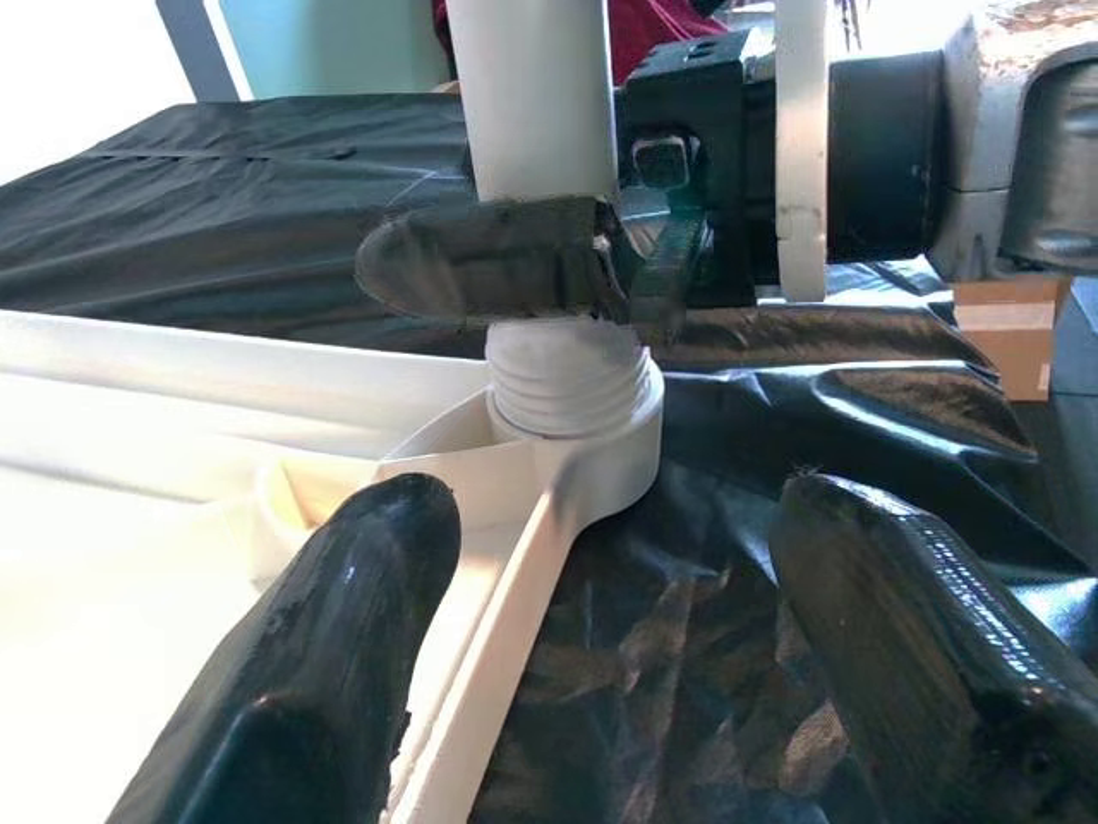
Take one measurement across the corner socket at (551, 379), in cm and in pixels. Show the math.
Physical size ≈ 4.4 cm
Edges: (491, 383), (652, 373)
Size in pixels = sqrt((652 - 491)^2 + (383 - 373)^2) = 161 px
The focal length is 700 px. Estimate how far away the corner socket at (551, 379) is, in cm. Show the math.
Distance = focal length * physical size / size in pixels = 700 * 4.4 / 161 = 19.1 cm
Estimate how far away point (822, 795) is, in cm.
14.0
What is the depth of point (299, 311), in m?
0.307
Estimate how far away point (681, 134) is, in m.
0.139
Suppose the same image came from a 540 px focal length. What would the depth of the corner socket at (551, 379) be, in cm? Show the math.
Distance = focal length * physical size / size in pixels = 540 * 4.4 / 161 = 14.8 cm
